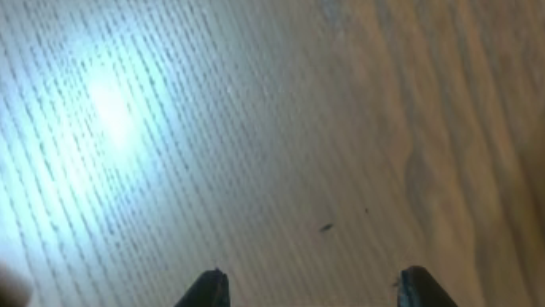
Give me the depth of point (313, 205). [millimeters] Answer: 219 mm
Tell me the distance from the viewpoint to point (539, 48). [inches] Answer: 7.5 in
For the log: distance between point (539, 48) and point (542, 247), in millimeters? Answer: 79 mm
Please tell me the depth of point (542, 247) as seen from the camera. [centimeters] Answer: 20.1 cm
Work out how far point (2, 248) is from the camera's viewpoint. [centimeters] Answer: 25.5 cm
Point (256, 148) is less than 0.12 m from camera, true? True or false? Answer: false
